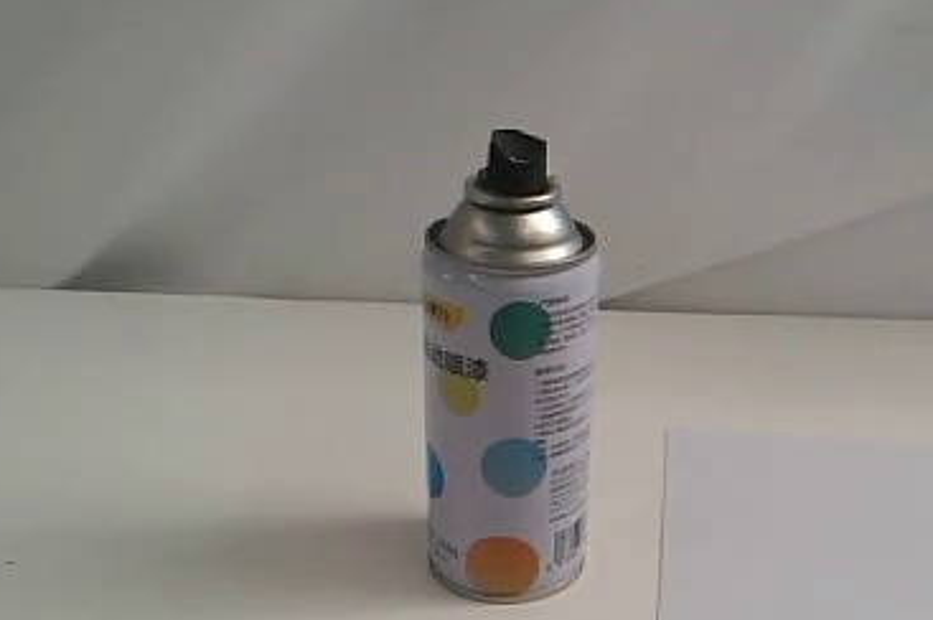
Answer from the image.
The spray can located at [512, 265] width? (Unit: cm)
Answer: around 5.7 cm
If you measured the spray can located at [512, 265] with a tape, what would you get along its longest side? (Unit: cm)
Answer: around 16.7 cm
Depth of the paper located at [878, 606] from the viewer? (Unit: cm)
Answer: around 47.0 cm
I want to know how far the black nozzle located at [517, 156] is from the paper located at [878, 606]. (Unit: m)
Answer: around 0.212 m
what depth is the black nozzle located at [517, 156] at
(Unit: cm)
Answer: around 40.1 cm
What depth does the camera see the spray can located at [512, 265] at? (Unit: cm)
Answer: around 40.0 cm
